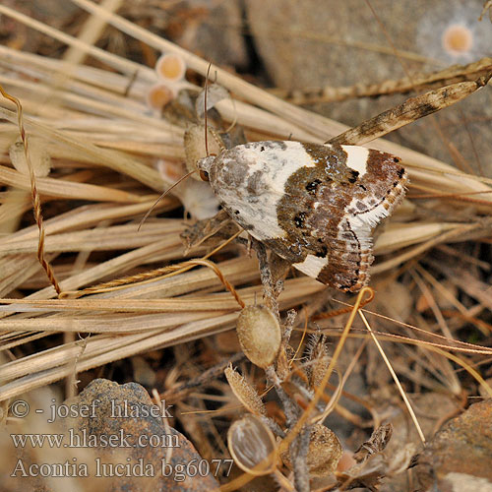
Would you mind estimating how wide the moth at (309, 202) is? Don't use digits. Eight millimetres
